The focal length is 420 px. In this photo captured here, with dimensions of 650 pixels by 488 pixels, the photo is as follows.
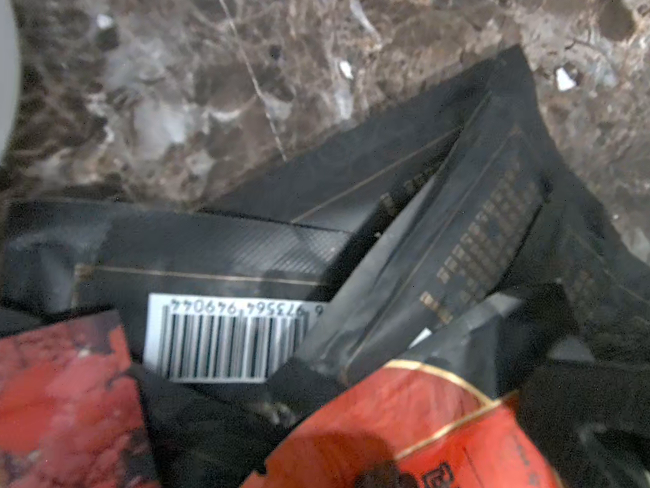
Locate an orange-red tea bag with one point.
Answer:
[486,473]

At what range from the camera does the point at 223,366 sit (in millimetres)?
91

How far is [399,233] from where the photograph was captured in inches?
3.82

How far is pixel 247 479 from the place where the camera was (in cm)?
8.6

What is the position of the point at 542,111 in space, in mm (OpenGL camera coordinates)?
(63, 36, -114)

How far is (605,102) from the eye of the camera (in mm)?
118

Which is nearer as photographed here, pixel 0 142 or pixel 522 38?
pixel 0 142

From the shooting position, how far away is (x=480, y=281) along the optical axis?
99 mm

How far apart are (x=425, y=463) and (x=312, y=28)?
0.308 ft

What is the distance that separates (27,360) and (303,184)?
0.058m

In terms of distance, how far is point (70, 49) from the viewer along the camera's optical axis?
92mm

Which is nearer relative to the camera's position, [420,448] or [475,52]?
[420,448]

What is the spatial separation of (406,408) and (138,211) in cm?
6.5

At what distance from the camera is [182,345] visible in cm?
8.9

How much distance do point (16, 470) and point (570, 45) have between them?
0.157m

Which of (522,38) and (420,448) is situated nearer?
(420,448)

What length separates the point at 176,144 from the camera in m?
0.095

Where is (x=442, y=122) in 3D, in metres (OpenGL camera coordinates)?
(0.030, 0.029, -0.105)
